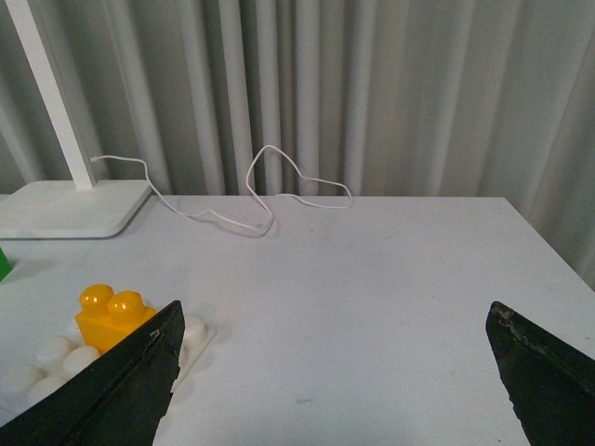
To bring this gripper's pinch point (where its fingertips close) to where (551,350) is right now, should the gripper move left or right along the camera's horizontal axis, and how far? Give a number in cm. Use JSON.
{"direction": "right", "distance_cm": 4.6}

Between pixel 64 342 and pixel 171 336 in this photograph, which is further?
pixel 64 342

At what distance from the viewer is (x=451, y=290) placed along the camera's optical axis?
402mm

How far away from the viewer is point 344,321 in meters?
0.365

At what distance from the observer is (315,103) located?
1.799 ft

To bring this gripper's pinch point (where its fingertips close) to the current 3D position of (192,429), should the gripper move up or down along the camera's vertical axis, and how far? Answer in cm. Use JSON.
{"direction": "down", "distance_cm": 12.9}

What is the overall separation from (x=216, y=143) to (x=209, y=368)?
14.87 inches

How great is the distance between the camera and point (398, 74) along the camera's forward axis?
0.544 m

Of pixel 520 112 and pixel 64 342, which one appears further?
pixel 520 112

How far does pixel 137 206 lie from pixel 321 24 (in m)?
0.373

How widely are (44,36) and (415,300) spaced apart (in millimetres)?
570

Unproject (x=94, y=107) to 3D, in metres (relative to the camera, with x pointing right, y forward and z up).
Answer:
(-0.327, 0.591, 0.194)

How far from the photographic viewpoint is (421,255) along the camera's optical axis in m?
0.457

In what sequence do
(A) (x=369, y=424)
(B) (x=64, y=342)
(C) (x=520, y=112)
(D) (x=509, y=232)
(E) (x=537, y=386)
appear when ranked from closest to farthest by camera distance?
1. (E) (x=537, y=386)
2. (A) (x=369, y=424)
3. (B) (x=64, y=342)
4. (D) (x=509, y=232)
5. (C) (x=520, y=112)

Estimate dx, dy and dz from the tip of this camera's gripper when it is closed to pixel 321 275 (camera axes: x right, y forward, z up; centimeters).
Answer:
(1.9, 32.7, -3.3)

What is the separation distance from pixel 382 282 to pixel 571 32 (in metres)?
0.421

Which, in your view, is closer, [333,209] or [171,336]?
[171,336]

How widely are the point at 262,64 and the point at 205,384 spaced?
420 mm

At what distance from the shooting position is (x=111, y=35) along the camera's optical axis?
0.537 meters

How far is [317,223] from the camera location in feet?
1.725

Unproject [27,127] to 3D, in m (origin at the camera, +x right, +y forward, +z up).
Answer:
(-0.454, 0.615, 0.168)

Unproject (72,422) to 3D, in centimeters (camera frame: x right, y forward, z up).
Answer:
(-3.7, 6.0, -3.2)

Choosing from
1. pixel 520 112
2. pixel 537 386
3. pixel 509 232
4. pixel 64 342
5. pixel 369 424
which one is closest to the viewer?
pixel 537 386

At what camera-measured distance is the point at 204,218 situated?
0.544 metres

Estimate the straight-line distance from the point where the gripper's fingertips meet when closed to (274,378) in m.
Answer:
0.239

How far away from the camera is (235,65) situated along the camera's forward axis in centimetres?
52.1

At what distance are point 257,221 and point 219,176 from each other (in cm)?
13.8
